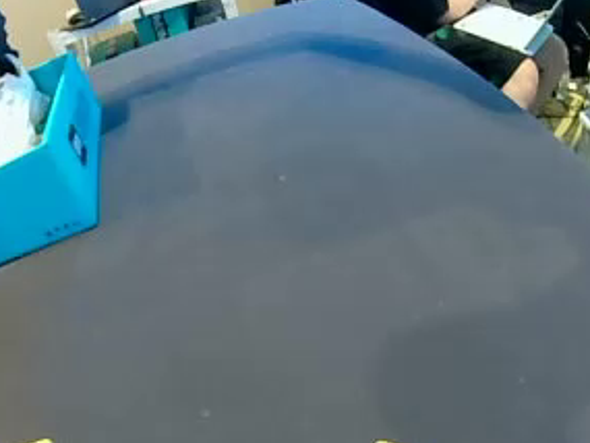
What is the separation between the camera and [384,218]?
472mm

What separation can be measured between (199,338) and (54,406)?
0.162 meters

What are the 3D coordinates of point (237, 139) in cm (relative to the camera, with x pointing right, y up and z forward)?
(-8.0, 11.8, 61.8)

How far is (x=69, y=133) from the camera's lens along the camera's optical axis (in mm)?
530

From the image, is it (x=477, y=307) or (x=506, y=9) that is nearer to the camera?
(x=477, y=307)

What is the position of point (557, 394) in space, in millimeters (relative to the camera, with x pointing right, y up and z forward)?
(234, -134, 307)

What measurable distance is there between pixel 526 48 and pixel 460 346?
46.34 inches

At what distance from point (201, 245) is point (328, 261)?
142mm

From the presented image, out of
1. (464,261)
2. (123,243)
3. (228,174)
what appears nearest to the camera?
(464,261)

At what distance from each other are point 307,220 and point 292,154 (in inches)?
5.01

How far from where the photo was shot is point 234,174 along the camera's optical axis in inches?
22.02

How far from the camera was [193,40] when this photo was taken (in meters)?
0.968

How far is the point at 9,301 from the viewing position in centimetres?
45.5

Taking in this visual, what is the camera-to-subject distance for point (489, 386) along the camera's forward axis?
324mm

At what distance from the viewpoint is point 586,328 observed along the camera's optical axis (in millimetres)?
344

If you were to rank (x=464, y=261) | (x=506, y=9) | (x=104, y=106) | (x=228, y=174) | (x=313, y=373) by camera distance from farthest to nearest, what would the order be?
(x=506, y=9) > (x=104, y=106) > (x=228, y=174) > (x=464, y=261) > (x=313, y=373)

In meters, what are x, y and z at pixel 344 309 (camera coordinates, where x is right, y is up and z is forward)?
(0.047, -0.079, 0.395)

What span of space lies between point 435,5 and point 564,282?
1.200 metres

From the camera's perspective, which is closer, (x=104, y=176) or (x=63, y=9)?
(x=104, y=176)

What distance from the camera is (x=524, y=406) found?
0.305 metres

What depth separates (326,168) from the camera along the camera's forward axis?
0.543 meters

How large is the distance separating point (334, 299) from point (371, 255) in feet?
0.210

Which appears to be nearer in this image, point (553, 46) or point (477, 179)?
point (477, 179)
